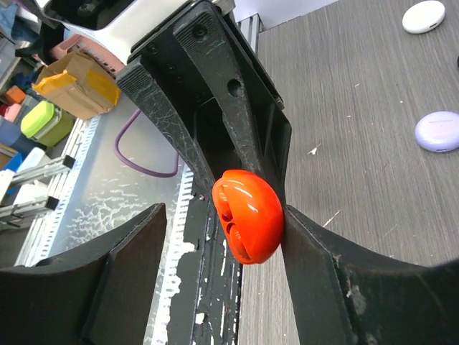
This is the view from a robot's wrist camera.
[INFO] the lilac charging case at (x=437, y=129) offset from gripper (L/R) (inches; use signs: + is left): -9.3
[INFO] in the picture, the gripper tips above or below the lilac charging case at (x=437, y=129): below
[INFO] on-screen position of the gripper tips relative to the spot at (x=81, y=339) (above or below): above
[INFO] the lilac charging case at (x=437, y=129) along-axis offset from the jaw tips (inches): 6.1
